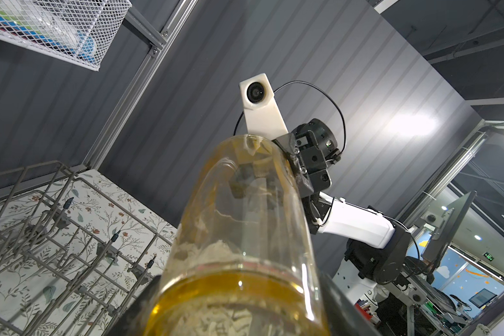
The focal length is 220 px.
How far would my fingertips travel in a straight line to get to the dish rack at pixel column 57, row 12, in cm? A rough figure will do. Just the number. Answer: 32
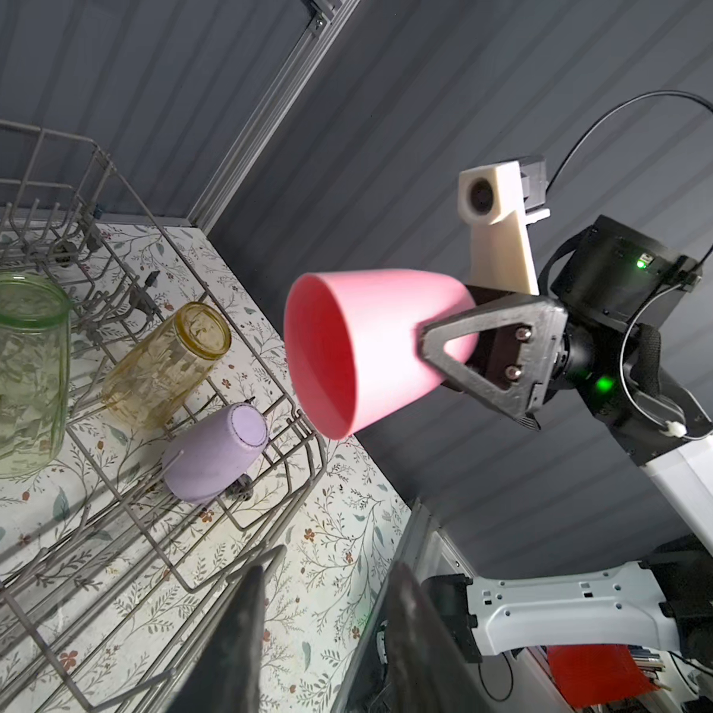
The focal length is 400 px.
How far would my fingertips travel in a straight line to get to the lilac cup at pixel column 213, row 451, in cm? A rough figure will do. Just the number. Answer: 32
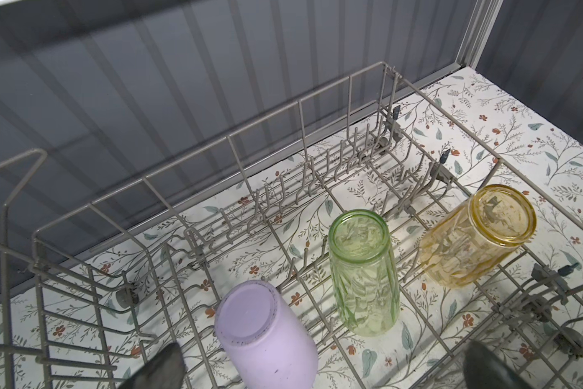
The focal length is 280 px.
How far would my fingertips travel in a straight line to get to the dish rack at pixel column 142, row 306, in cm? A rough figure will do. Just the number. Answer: 44
